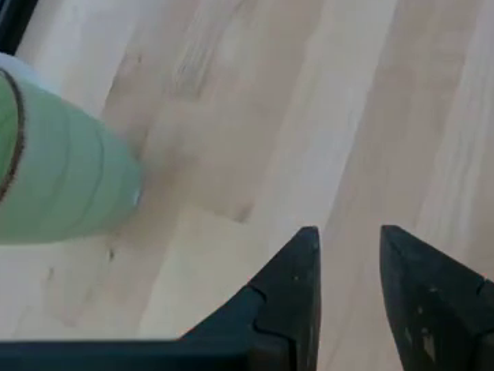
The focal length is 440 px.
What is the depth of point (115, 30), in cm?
33.5
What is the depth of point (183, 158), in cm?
28.8
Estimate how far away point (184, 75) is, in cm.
30.5
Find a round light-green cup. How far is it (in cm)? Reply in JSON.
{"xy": [15, 172], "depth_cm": 19.3}
